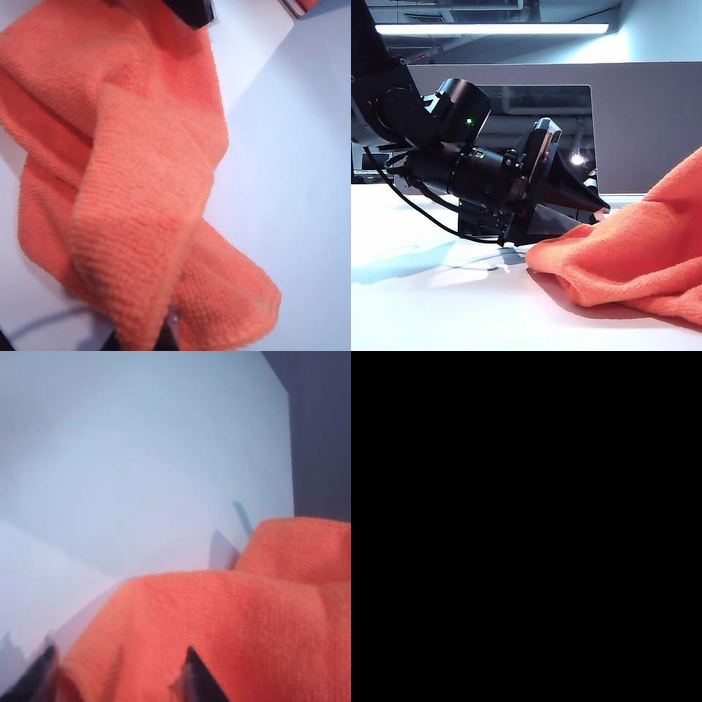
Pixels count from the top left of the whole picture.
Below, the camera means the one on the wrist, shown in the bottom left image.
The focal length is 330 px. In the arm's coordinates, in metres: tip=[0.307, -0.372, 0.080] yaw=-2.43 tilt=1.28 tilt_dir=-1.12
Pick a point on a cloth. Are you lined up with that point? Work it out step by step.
Cloth: pixel (242, 629)
Where the gripper would land, going straight down: (61, 682)
Offset right in the image ≈ 0.072 m
Offset up in the image ≈ 0.030 m
Image right, in the arm's axes = (cos(yaw), sin(yaw)) = (cos(-2.43), sin(-2.43)) = (-0.757, -0.653)
Image up, in the arm's axes = (-sin(yaw), cos(yaw)) = (0.653, -0.757)
Move = offset right · image right + offset up · image up = 0.072 · (-0.757, -0.653) + 0.030 · (0.653, -0.757) = (-0.035, -0.070) m
Goal = tip + move = (0.307, -0.372) + (-0.035, -0.070) = (0.272, -0.442) m
Distance to move = √((-0.035)² + (-0.070)²) = 0.078 m
Lined up (within 0.02 m)? 0.078 ≥ 0.02, so no
